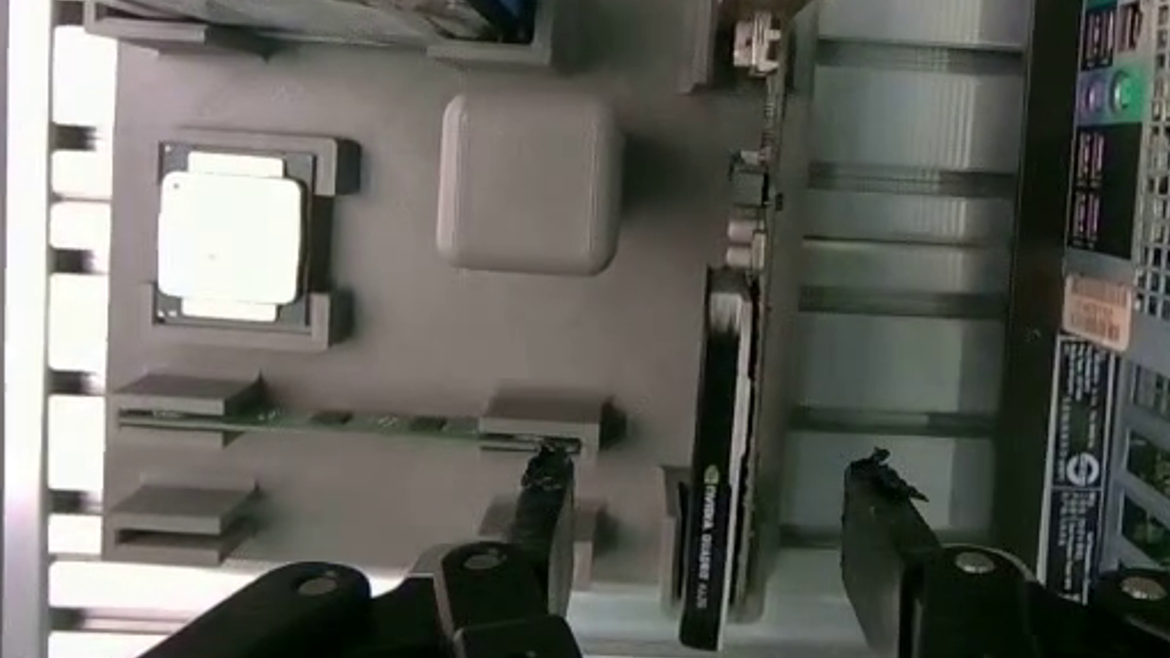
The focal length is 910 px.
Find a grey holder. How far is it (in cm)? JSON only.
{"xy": [533, 182], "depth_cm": 14.5}
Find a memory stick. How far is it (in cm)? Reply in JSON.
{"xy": [326, 420], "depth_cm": 26.9}
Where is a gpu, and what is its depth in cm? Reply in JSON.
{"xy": [723, 402], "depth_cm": 21.4}
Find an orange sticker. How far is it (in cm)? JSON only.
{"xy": [1095, 312], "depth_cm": 25.8}
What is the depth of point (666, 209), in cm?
28.7
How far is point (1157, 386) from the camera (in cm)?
25.9
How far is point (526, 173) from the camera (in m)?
0.14
